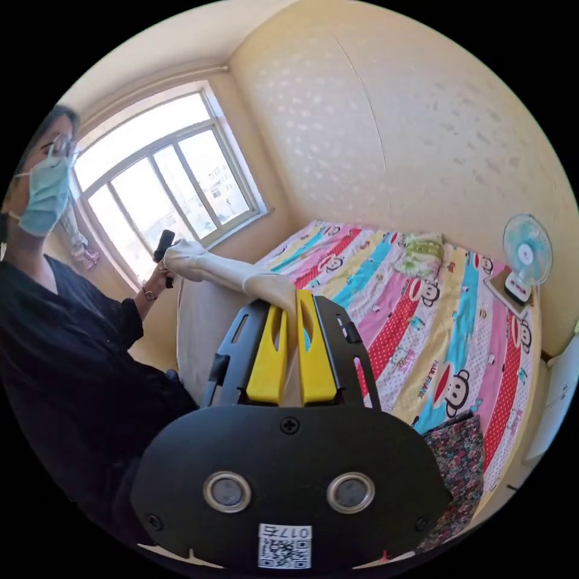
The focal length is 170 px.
What depth does the camera see the green pillow near 424,250 at, in m? Just the number.
0.74
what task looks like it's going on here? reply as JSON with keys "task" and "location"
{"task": "handling a piece of pale fabric with a gripper", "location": "bedroom"}
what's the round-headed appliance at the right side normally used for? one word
Cooling
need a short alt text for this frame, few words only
Gripper holding pale cloth in a bedroom
